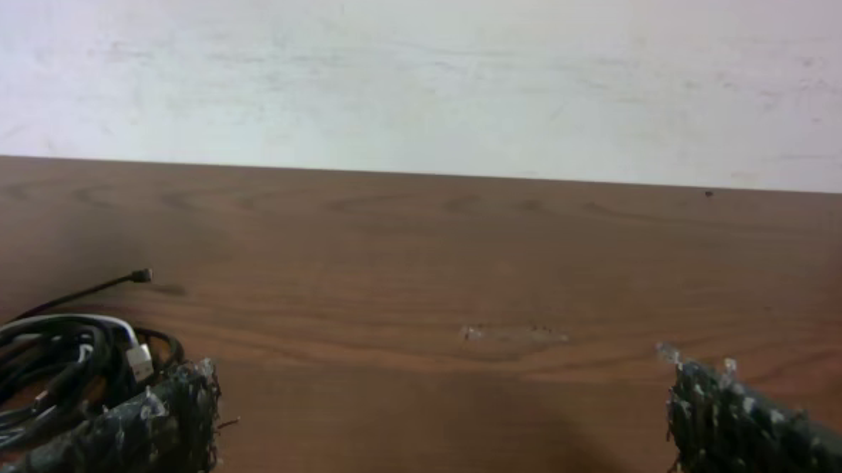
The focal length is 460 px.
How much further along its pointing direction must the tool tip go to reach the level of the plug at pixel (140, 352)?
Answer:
Something like 17.7 centimetres.
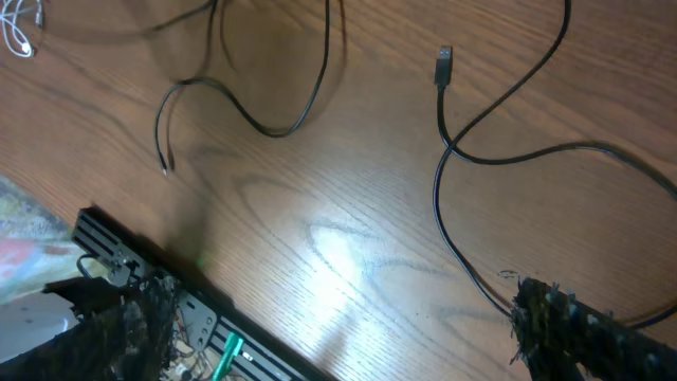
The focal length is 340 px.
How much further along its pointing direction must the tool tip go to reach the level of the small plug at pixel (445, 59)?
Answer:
Something like 32.1 centimetres.
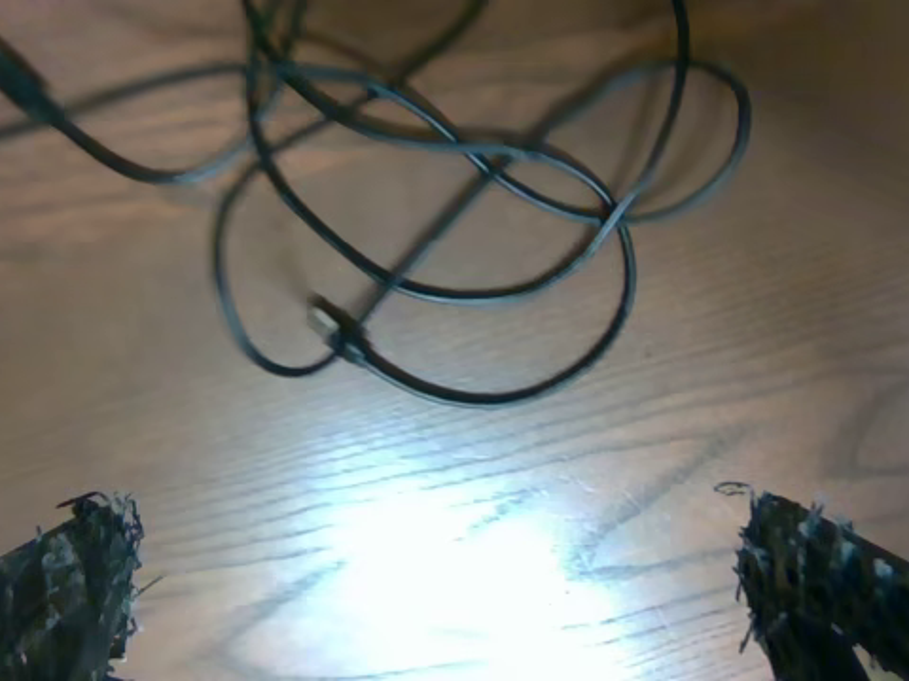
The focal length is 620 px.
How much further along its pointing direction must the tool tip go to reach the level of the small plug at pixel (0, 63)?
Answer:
Something like 23.3 centimetres.
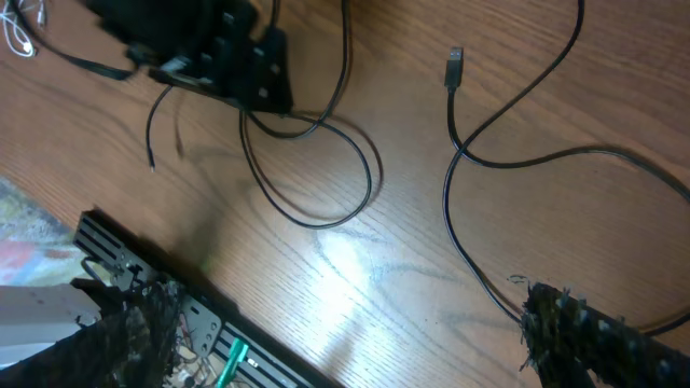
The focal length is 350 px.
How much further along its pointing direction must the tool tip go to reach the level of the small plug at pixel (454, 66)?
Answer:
Something like 31.9 centimetres.
